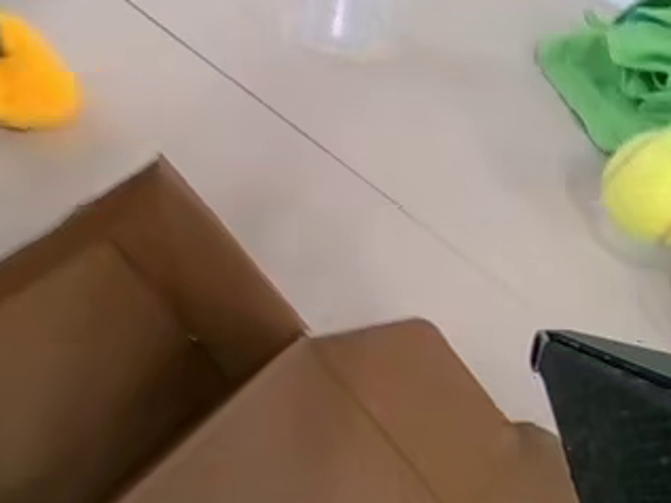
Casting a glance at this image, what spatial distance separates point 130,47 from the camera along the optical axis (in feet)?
1.947

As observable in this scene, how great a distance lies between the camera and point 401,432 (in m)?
0.296

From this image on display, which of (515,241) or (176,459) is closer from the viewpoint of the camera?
(176,459)

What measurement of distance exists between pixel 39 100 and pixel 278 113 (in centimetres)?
15.9

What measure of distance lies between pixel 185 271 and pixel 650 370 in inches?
10.09

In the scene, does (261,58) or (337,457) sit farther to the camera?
(261,58)

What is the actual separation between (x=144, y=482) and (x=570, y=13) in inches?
25.24

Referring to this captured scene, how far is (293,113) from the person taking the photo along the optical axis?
21.95 inches

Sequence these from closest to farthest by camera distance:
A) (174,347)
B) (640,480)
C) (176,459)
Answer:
(640,480), (176,459), (174,347)

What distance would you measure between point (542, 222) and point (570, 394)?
1.359 ft

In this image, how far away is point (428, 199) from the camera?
0.505m

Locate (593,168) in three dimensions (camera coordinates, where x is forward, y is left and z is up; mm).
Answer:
(563, -162, 52)

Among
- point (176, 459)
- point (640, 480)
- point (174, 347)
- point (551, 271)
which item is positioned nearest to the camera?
point (640, 480)

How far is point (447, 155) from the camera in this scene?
0.548m

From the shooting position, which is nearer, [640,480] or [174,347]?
[640,480]

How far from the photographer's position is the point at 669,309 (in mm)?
456

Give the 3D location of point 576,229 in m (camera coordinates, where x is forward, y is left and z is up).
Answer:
(0.503, -0.136, 0.012)

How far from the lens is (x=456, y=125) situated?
580mm

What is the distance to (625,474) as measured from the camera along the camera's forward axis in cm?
8.6

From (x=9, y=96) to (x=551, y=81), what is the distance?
1.298 ft

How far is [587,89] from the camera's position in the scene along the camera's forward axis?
635 millimetres

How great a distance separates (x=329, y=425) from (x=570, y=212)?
0.925ft

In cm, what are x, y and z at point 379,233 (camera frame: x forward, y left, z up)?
(47.0, -2.3, 0.9)
